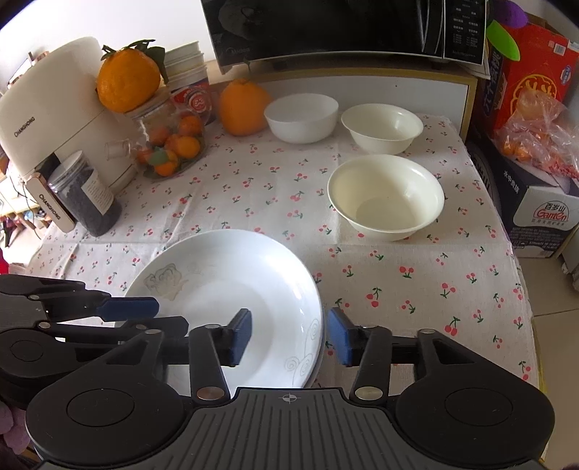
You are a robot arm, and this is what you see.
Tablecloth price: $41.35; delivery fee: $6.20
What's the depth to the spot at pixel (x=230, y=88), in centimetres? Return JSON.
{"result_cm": 36.9}
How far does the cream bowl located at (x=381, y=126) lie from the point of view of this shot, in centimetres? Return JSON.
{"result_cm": 36.3}
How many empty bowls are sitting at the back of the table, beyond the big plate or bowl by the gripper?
There are three bowls there.
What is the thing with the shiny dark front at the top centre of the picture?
It looks like a microwave oven.
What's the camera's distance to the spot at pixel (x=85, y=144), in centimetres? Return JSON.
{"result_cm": 30.2}
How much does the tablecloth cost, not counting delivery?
$41.35
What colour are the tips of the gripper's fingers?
The fingertips are blue.
